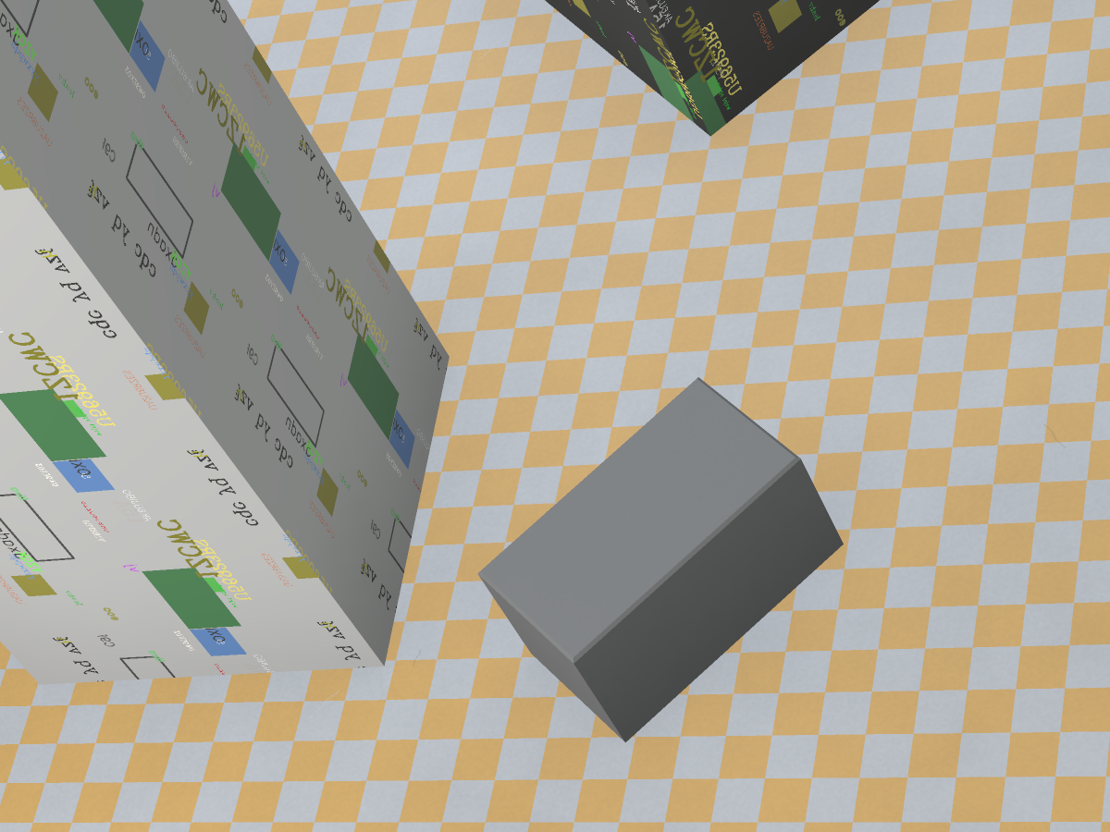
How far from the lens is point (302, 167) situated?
1.824 ft

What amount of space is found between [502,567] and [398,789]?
47 mm

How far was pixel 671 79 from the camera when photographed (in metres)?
0.617

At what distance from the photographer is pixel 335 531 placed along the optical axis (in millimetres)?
557

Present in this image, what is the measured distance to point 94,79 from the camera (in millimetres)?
489

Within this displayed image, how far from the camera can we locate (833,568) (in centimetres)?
55.1

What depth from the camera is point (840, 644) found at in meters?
0.541

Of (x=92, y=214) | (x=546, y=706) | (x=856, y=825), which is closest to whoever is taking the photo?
(x=92, y=214)

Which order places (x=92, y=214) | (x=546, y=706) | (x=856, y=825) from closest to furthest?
(x=92, y=214), (x=856, y=825), (x=546, y=706)

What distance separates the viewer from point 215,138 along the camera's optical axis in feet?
1.725

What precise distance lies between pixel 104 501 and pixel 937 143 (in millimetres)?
177

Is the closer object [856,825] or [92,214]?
[92,214]

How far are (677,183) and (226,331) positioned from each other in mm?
128

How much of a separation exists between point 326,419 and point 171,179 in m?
0.065

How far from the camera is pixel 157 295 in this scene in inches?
19.78

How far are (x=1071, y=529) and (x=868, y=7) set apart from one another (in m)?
0.137

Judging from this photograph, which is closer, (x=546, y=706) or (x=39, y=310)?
(x=39, y=310)

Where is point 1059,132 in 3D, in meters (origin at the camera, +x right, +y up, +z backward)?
(0.096, 0.054, -0.592)

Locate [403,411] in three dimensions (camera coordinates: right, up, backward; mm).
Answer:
(-29, 1, -589)

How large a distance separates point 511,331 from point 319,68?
0.097m

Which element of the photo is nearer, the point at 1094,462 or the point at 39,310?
the point at 39,310

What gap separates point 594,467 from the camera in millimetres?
583

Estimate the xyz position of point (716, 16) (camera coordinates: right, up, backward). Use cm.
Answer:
(3.1, 7.7, -60.4)
